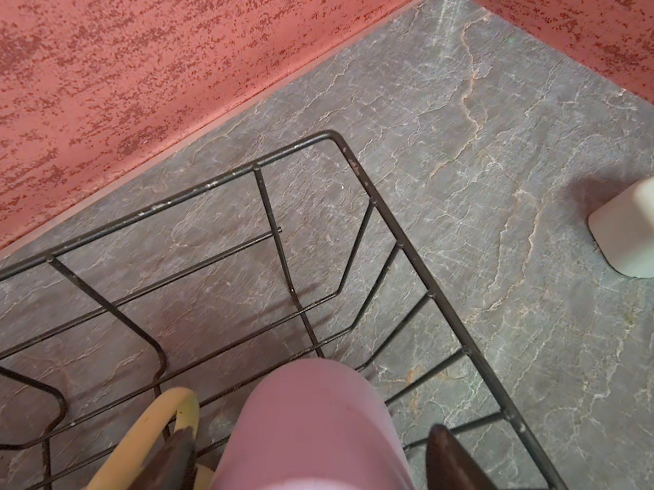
1. Which sits further from the lens, point x=549, y=359 or point x=467, y=83? Tell me briefly.
Point x=467, y=83 sits farther back.
2. Which sits further from the lens, point x=210, y=205 or point x=118, y=372? Tell me briefly.
Point x=210, y=205 sits farther back.
3. Which sits further from the lens, point x=1, y=228 or point x=404, y=13? Tell me briefly.
Point x=404, y=13 sits farther back.
4. Find the depth of point x=174, y=49. Tell me briefly.
About 31 centimeters.
5. Point x=210, y=205 to point x=404, y=13, how far? Tell me briefly.
Somewhere around 33 centimeters.
6. Estimate how far point x=549, y=359 lies from point x=118, y=372 in the physical scene. Tell me briefly.
Looks like 32 centimeters.
